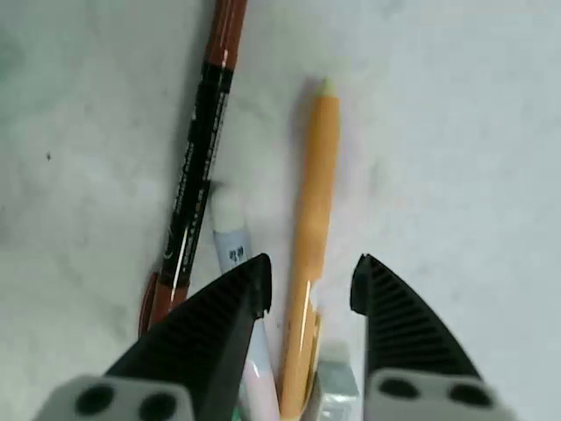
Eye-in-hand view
[request] Find the depth of the orange plastic pen near (311,220). [centimeters]
[reply] 14.5 cm, roughly.
[request] Find the distance between pixel (103,82) and the white pen near (230,230). [centimeters]
[reply] Best guess: 6.4 cm.
[request] Assess if pixel (103,82) is at a larger distance from the camera than pixel (267,329). Reply YES or NO.
[reply] NO.
[request] Please compute the straight-line distance between the orange plastic pen near (311,220) and pixel (267,329). [centimeters]
[reply] 5.1 cm
[request] For this image, determine the depth of the white pen near (230,230). [centimeters]
[reply] Somewhere near 14.3 cm.
[request] How far are pixel (298,351) and pixel (16,105) from each other in centimeters?
[reply] Straight line: 13.3 cm.
[request] How far away from the viewer does pixel (298,351) sit in centimeters?
[reply] 16.0 cm or so.
[request] Which object has the greater depth, pixel (536,119) or pixel (208,390)?
[reply] The farther one is pixel (536,119).
